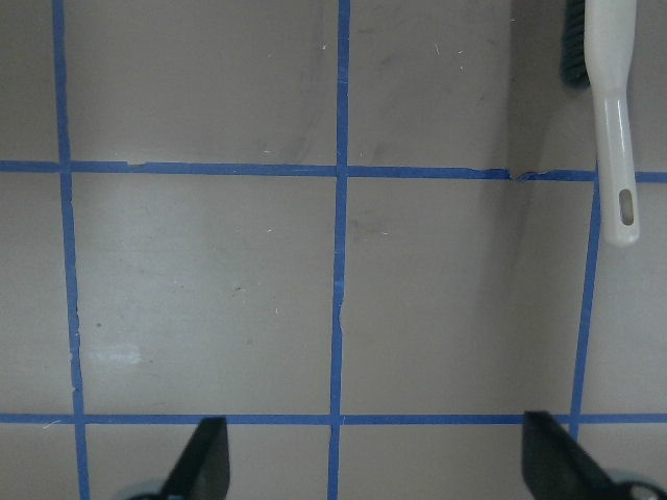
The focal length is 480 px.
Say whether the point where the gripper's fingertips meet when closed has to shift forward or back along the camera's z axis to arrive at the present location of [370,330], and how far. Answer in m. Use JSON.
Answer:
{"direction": "forward", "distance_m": 0.295}

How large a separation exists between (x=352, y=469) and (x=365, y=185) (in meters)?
0.277

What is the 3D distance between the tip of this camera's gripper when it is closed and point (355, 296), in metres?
0.291

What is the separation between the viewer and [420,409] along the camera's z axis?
470mm

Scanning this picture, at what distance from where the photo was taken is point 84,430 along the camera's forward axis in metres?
0.462

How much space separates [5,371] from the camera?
0.450 metres

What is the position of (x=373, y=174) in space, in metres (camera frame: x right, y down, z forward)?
(0.035, -0.070, 0.434)

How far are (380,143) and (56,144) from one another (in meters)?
0.283

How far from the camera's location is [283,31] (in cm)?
41.3

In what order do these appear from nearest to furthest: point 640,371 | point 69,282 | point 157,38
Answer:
point 157,38
point 69,282
point 640,371

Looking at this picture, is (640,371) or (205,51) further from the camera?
(640,371)

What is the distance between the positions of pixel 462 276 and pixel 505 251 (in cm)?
4.6

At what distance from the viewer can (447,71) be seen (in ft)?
1.386

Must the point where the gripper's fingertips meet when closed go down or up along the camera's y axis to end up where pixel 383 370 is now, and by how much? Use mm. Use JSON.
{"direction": "down", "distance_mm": 55}

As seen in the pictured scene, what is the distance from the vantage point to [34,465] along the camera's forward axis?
0.465 m

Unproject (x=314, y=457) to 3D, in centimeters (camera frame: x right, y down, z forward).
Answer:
(-2.0, 20.2, 47.4)

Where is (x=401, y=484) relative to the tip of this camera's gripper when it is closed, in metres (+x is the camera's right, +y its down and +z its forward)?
(0.054, 0.174, 0.321)

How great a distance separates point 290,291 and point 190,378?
12.7 cm

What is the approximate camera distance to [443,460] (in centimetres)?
47.9

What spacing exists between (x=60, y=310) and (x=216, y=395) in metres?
0.162

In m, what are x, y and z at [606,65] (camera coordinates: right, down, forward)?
(0.209, -0.144, 0.371)

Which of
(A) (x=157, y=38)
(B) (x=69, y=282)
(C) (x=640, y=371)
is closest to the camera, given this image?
(A) (x=157, y=38)

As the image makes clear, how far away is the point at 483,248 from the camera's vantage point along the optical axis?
0.448 meters

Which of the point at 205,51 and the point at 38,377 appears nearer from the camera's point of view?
the point at 205,51

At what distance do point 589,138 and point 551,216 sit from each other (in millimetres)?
77

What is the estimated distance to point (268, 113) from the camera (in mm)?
423

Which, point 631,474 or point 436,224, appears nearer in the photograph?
point 436,224
